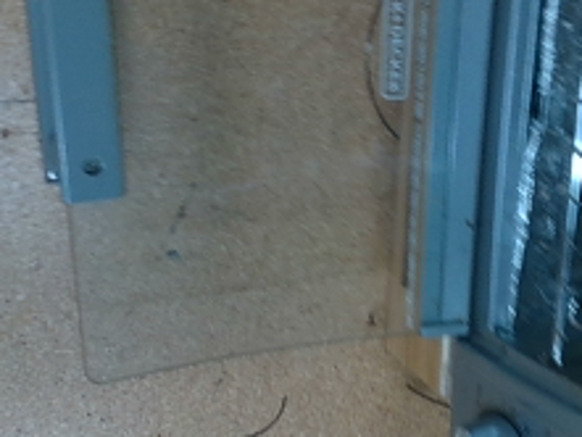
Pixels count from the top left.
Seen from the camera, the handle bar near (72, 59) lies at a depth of 29.6 cm.
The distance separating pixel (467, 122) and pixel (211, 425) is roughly 21.0 cm.
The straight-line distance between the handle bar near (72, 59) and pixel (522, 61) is 17.6 cm.
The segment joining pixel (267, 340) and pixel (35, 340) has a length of 11.5 cm.
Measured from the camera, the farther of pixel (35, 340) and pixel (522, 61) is pixel (35, 340).
